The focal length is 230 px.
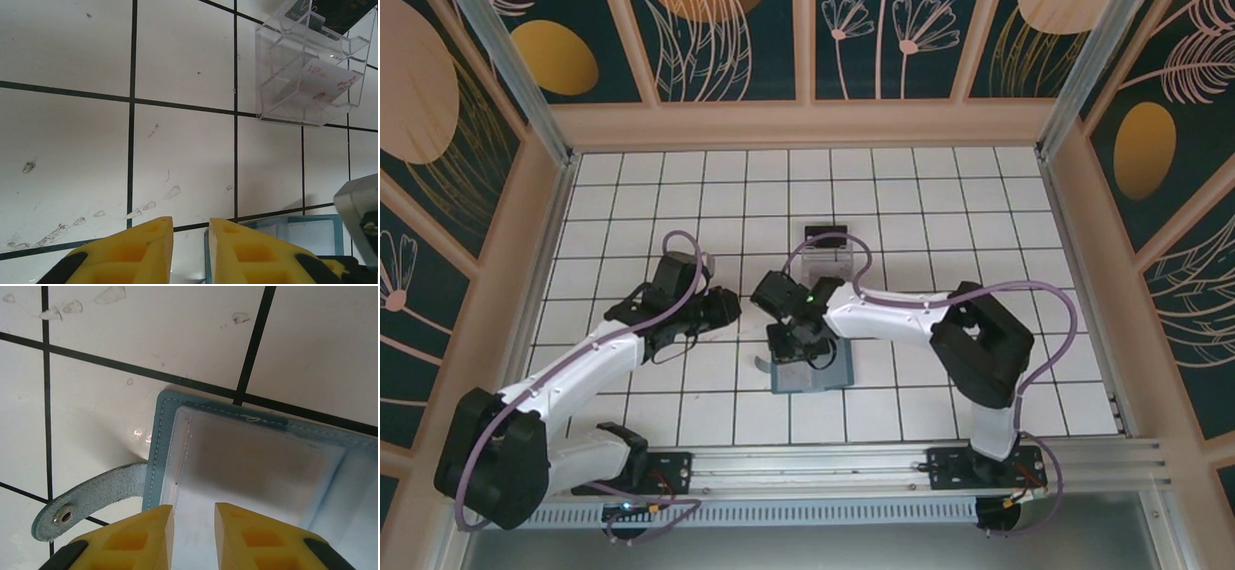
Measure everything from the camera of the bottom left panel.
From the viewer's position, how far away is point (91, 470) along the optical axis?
0.136 m

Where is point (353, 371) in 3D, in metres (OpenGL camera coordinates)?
(0.063, 0.022, -0.088)

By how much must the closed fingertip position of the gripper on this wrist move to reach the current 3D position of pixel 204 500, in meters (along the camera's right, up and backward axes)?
(0.005, 0.000, -0.022)

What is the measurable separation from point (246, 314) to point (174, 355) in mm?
34

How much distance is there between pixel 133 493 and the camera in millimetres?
129

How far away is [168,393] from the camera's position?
0.108 meters

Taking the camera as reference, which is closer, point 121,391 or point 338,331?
point 338,331

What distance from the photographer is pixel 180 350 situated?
101mm

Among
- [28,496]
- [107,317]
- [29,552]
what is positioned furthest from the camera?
[29,552]

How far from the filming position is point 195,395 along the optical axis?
106 mm

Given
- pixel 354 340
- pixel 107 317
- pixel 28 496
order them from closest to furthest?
pixel 354 340 < pixel 107 317 < pixel 28 496

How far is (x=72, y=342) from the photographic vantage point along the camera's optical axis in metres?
0.113

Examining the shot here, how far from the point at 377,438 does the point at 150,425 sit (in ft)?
0.322

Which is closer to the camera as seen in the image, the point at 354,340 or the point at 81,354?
the point at 354,340

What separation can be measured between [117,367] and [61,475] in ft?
0.263

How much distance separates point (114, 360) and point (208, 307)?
0.049 meters

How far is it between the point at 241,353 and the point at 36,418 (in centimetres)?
11.9

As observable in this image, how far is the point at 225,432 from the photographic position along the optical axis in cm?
10.3

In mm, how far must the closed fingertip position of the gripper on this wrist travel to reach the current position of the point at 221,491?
22

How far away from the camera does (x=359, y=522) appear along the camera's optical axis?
0.316ft

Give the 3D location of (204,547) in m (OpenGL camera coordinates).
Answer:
(0.008, -0.062, -0.123)

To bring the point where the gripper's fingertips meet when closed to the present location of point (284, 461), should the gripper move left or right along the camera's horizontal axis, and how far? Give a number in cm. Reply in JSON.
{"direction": "right", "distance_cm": 3.9}

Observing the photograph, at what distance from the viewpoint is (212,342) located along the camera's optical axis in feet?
0.319

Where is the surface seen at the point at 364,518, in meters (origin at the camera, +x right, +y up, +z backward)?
(0.073, -0.036, -0.095)

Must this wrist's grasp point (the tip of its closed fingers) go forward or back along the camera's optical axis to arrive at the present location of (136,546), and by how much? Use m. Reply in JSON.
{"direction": "back", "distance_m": 0.022}

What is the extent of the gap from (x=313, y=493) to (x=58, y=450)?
0.450 ft

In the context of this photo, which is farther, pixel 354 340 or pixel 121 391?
pixel 121 391
